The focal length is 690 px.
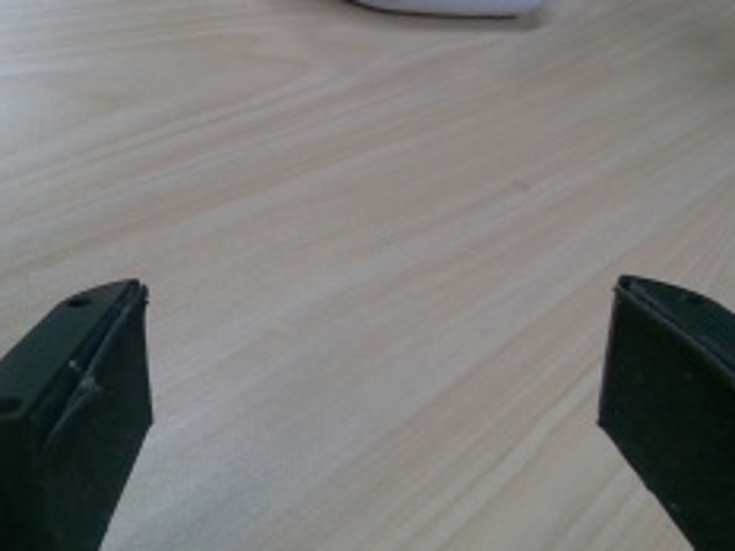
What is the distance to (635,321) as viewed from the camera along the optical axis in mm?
97

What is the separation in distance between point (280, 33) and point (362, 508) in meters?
0.20

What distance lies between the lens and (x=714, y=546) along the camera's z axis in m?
0.08

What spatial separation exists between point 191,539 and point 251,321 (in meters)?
0.06

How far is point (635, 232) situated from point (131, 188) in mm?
199

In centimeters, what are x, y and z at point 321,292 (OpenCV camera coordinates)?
(-1.4, 0.5, 20.3)

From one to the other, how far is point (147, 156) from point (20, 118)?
0.04m

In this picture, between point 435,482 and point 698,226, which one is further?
point 698,226

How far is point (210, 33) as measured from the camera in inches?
10.41

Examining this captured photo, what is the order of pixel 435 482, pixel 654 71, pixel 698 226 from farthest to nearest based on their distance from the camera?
pixel 654 71
pixel 698 226
pixel 435 482

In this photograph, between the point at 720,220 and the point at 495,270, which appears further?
the point at 720,220

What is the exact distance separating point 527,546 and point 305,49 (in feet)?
0.67

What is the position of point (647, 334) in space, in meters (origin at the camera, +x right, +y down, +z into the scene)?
(0.036, 0.008, 0.093)

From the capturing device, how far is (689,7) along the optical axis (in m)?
0.50

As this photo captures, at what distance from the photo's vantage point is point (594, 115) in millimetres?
341

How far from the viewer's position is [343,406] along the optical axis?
181 mm

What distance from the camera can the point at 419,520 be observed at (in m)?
0.17

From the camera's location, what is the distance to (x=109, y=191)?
19.5 centimetres

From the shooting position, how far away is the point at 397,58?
305 millimetres

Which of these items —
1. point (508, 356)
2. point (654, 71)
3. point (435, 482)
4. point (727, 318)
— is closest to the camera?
point (727, 318)

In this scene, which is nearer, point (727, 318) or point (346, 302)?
point (727, 318)

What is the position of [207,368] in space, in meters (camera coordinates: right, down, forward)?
(-0.041, 0.024, 0.172)

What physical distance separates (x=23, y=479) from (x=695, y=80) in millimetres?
440
